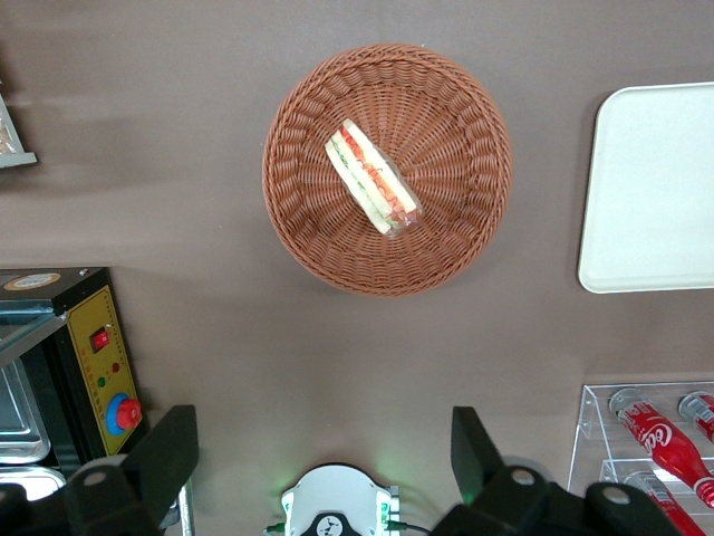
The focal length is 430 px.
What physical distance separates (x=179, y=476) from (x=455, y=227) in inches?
18.94

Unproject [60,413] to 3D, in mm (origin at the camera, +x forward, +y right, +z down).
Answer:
(530, -369, 172)

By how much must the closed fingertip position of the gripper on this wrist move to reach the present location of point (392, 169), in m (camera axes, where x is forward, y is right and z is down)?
(0.305, 0.047, -0.166)

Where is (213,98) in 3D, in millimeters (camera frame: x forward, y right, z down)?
(533, -181, -216)

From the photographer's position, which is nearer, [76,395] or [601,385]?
[76,395]

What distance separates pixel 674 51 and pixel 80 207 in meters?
0.769

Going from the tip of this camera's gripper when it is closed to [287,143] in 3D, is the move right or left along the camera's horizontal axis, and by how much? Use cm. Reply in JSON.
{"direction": "left", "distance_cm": 7.4}

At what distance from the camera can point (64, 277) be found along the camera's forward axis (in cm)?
57.3

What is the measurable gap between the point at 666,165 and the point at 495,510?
24.11 inches

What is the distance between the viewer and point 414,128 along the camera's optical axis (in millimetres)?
520

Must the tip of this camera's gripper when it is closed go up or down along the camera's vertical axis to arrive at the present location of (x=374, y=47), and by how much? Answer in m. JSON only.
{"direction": "up", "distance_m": 0.293}

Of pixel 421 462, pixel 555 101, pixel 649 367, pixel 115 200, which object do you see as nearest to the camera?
pixel 555 101

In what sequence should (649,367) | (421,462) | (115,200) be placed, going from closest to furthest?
(115,200)
(649,367)
(421,462)

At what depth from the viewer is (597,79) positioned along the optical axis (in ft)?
1.691

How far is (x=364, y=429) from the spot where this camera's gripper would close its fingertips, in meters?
0.579

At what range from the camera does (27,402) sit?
53.0cm

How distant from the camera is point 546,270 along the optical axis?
602 millimetres

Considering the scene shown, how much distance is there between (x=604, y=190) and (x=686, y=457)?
355mm

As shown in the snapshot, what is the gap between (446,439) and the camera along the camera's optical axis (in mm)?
709

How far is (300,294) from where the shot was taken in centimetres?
62.3

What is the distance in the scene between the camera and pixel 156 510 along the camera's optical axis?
0.390 feet

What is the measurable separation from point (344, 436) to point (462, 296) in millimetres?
306

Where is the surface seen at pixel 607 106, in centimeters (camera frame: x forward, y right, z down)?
(52.3, 30.1, -20.3)

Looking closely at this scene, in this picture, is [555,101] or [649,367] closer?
[555,101]

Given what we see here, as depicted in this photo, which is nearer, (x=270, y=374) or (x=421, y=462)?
(x=270, y=374)

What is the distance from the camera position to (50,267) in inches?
24.28

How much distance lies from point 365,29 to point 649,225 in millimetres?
446
